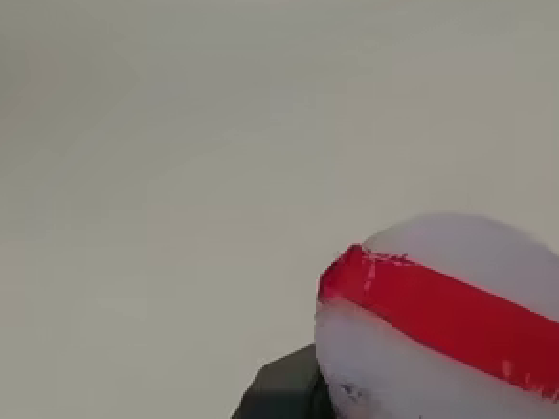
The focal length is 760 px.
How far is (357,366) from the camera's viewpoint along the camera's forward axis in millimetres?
77

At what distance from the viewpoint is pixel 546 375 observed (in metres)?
0.071

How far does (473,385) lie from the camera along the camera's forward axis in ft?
0.234

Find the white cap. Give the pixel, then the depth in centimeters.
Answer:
(464, 377), 7.2 centimeters

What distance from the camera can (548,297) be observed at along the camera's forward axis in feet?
0.244

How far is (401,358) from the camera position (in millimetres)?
74

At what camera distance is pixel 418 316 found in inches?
2.93
